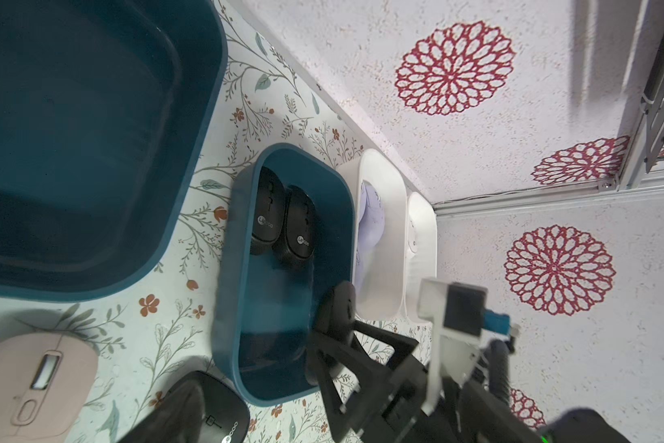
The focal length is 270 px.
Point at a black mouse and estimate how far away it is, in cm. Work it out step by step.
Location: (270, 193)
Edges: (264, 251), (274, 172)
Apparent size = √((274 − 264)² + (251 − 172)²) = 80 px
Actual size ≈ 9.0 cm
Distance = focal length × actual size ÷ apparent size = 270 × 9.0 ÷ 80 = 30.4 cm
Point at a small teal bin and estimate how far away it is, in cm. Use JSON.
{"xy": [268, 299], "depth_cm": 32.8}
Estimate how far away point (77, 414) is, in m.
0.180
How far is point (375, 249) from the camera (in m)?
0.507
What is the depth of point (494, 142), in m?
0.566
